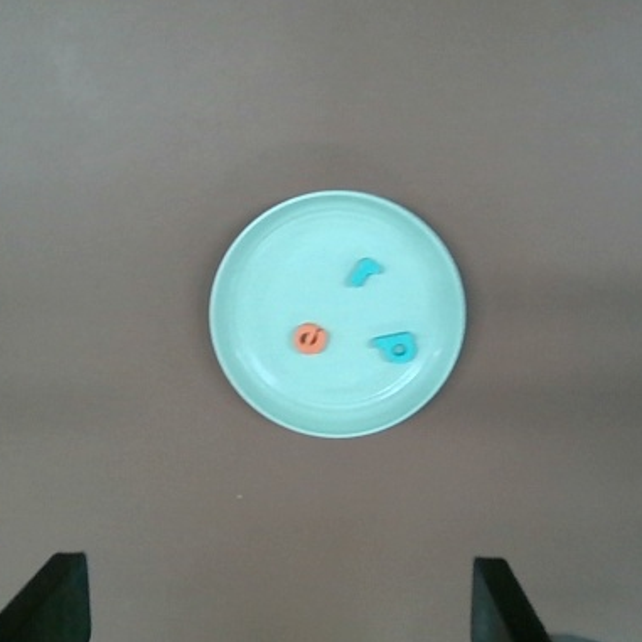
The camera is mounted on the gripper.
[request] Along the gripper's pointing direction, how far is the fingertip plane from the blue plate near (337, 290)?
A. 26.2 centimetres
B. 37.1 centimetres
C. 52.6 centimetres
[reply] B. 37.1 centimetres
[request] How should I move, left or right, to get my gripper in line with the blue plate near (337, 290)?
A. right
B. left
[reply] A. right
